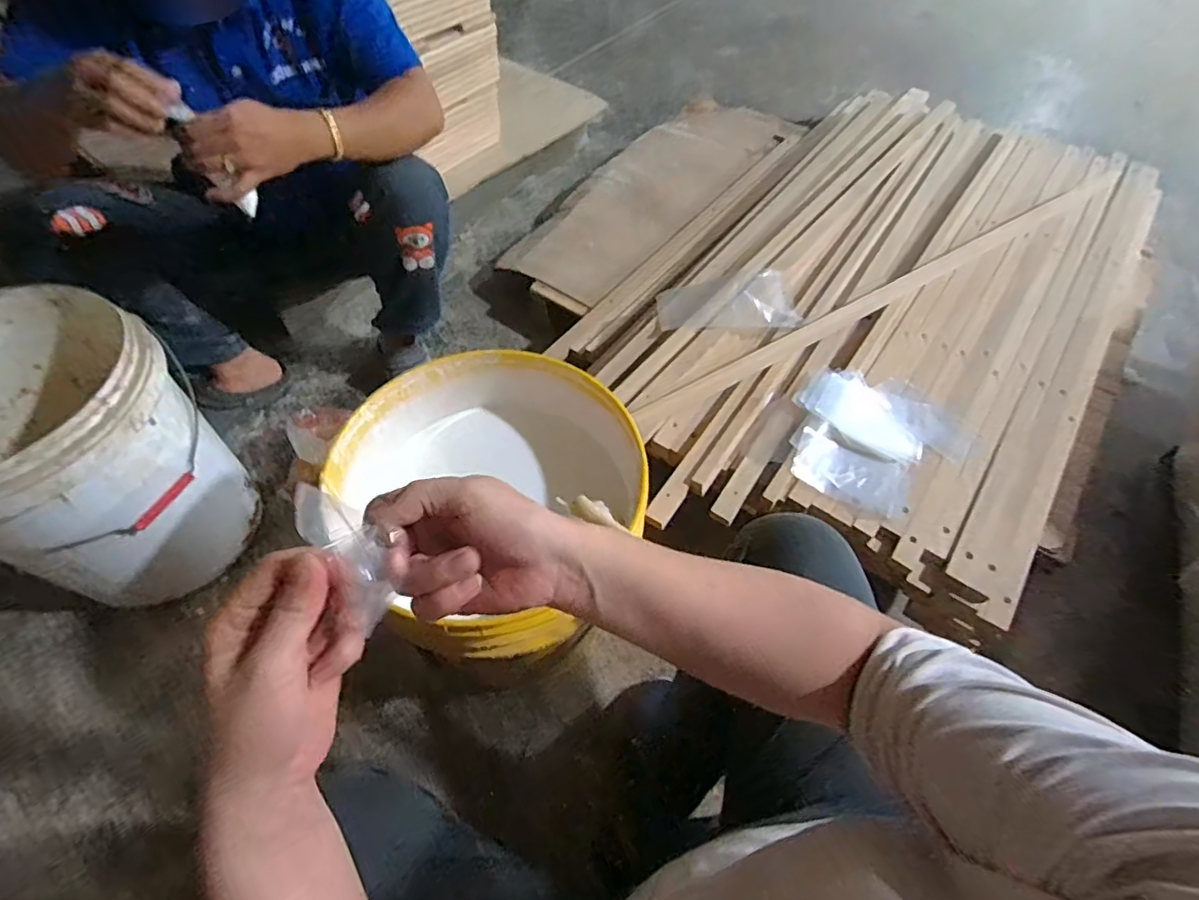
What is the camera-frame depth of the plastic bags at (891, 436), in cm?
79.0
